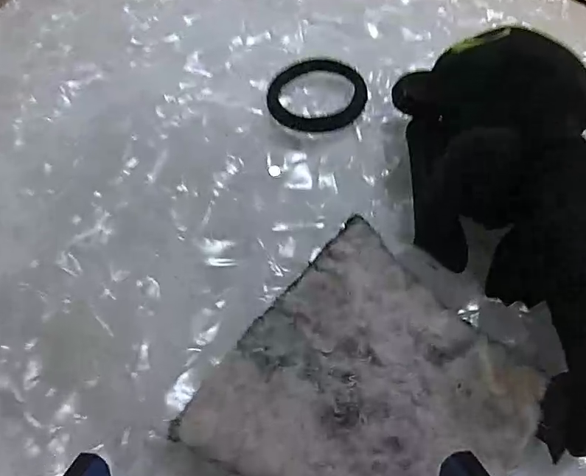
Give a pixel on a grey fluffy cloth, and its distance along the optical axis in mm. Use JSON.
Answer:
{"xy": [363, 384], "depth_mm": 129}

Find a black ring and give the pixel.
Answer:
(315, 96)

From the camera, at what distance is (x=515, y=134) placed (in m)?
0.137

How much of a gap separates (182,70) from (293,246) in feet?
0.415

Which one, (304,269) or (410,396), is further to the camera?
(304,269)

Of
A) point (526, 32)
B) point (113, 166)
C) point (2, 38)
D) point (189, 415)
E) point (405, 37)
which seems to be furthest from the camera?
point (2, 38)

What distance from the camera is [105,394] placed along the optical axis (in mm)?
140

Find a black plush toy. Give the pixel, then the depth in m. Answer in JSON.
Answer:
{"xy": [528, 187], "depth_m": 0.133}

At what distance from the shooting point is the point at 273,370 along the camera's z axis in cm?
13.2

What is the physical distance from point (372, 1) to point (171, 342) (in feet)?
0.784

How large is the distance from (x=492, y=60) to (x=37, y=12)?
336 millimetres

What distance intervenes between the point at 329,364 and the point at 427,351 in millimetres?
31

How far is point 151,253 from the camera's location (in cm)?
16.8

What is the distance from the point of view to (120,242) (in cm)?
17.2

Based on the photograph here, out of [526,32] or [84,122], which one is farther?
[84,122]

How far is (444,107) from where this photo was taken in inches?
6.36

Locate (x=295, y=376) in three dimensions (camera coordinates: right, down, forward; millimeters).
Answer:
(1, 41, 131)

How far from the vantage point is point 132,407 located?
0.450 feet

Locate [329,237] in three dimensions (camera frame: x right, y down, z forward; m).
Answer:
(0.014, 0.000, 0.168)

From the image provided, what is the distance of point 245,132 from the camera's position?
0.651ft
